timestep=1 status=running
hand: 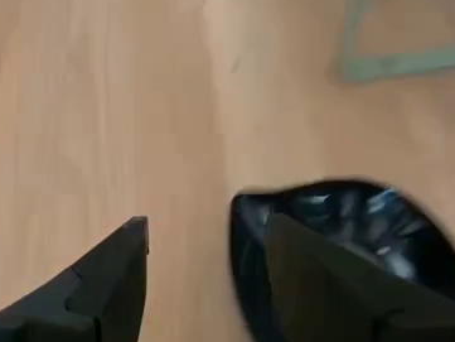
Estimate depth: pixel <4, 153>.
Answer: 22.5cm
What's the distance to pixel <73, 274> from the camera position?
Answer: 6.8cm
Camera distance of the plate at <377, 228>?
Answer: 17.3cm
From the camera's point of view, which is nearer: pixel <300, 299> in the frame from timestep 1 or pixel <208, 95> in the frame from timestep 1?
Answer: pixel <300, 299> in the frame from timestep 1
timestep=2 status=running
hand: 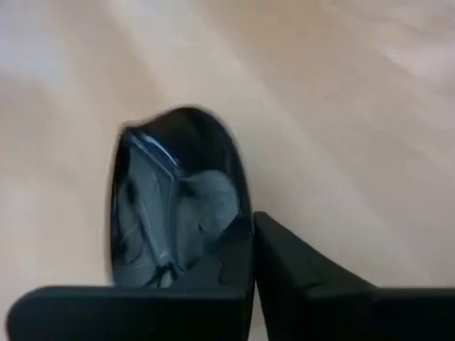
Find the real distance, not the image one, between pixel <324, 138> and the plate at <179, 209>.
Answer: 6.9cm
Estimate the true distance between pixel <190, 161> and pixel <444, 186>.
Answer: 9.4cm
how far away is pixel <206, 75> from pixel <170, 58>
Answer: 3.1cm
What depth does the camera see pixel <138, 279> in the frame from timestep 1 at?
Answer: 8.4cm
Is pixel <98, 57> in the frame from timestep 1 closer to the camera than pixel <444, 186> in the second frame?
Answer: no
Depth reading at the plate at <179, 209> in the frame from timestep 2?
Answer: 11.7cm
